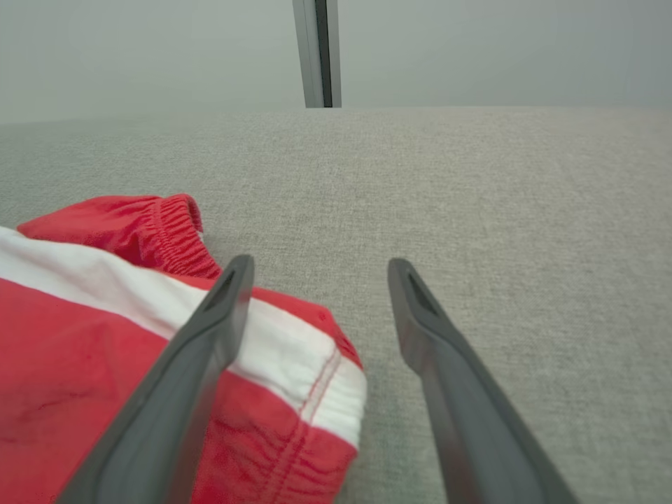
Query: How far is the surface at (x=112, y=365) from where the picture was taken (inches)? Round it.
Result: 4 in
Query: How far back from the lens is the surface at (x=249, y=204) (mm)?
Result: 220 mm
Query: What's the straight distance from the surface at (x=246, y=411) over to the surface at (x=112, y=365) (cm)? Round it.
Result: 5 cm
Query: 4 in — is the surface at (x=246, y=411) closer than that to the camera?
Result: yes
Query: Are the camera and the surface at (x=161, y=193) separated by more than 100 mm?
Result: yes
